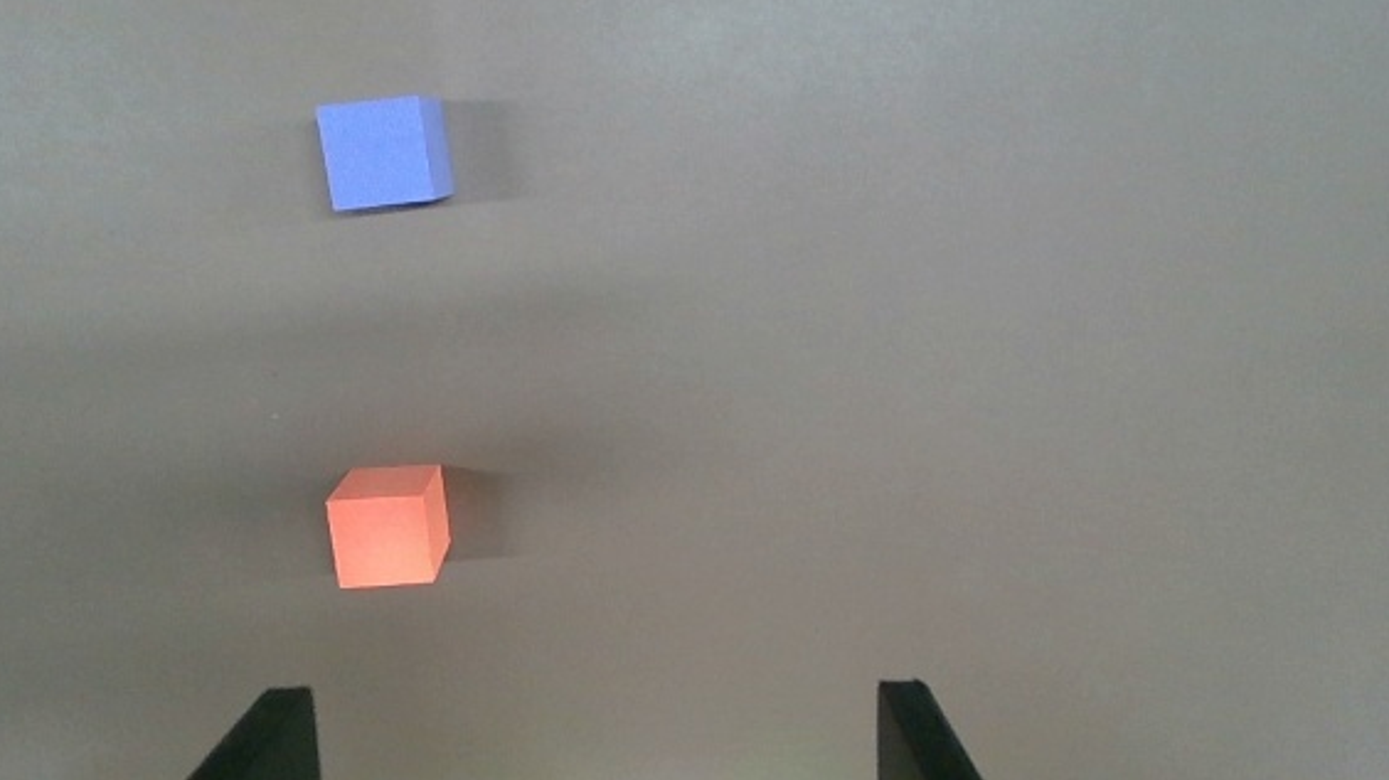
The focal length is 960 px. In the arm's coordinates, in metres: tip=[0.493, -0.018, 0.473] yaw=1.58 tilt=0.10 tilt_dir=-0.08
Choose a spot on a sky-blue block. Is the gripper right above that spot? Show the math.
Sky-blue block: pixel (385, 146)
Spot straight below the gripper: (643, 289)
Error right in the picture ~ -0.145 m
Error up in the picture ~ 0.094 m
Picture right, in the arm's axes = (cos(yaw), sin(yaw)) = (cos(1.58), sin(1.58)) = (-0.009, 1.000)
Picture up, in the arm's axes = (-sin(yaw), cos(yaw)) = (-1.000, -0.009)
Move = error right * picture right + error up * picture up = -0.145 * (-0.009, 1.000) + 0.094 * (-1.000, -0.009) = (-0.093, -0.146) m
New position = tip + move = (0.493, -0.018) + (-0.093, -0.146) = (0.400, -0.164) m
Length of the move = sqrt((-0.093)**2 + (-0.146)**2) = 0.173 m
Lined up (within 0.02 m)? 0.173 >= 0.02, so no
